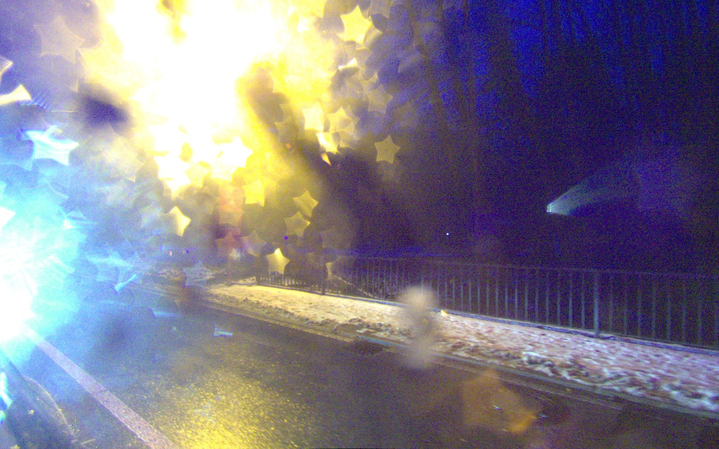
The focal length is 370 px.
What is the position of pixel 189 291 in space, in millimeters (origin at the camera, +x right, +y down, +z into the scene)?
(-4407, 1785, 10013)

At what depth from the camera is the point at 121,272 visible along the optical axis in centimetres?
1540

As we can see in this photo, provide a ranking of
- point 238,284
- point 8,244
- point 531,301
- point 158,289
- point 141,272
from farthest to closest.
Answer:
point 8,244 > point 531,301 > point 141,272 > point 238,284 > point 158,289

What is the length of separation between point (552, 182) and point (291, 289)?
13.3m

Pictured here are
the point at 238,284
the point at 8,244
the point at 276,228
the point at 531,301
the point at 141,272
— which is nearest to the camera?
the point at 238,284

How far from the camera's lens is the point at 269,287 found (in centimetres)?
1041

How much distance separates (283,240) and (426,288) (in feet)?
195

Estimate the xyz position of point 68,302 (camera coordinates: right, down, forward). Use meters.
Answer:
(-6.37, 1.73, 8.34)

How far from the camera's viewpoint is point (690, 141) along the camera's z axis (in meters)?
16.1

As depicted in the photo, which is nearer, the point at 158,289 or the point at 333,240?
the point at 158,289

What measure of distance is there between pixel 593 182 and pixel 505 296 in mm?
14743

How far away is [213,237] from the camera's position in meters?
46.1

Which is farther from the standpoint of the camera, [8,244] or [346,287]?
[8,244]

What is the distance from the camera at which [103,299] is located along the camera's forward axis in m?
8.91

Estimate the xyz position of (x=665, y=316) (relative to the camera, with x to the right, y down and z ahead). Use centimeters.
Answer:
(1289, 374, 1544)

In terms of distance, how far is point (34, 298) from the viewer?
8.90 m

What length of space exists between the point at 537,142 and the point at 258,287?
14.6 metres

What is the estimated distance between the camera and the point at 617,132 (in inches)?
845

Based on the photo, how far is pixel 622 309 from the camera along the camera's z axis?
20751 mm

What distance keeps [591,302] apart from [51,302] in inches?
773

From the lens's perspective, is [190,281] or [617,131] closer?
[190,281]

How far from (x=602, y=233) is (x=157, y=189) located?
77889 millimetres

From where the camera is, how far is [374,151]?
1989 cm
